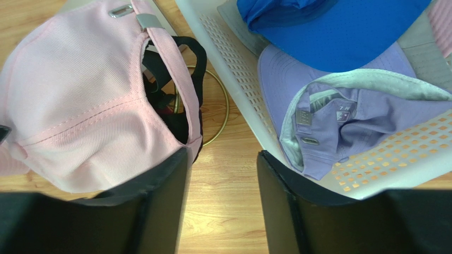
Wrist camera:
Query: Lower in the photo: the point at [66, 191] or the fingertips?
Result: In the photo, the point at [66, 191] appears lower than the fingertips.
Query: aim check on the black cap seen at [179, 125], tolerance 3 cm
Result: No
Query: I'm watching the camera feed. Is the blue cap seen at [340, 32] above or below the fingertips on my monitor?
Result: The blue cap seen at [340, 32] appears above the fingertips in the 2D image.
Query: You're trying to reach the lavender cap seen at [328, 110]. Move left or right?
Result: The lavender cap seen at [328, 110] is positioned to the gripper's right.
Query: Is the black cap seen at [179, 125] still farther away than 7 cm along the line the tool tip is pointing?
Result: No
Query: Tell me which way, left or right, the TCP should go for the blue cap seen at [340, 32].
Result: In this image, the blue cap seen at [340, 32] sits on the gripper's right.
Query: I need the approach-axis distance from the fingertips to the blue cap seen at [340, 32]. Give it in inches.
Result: The fingertips would draw level with the blue cap seen at [340, 32] after a forward move of 7.1 in.
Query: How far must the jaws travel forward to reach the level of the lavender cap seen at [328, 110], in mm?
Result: The axial distance from the jaws to the lavender cap seen at [328, 110] is 123 mm.
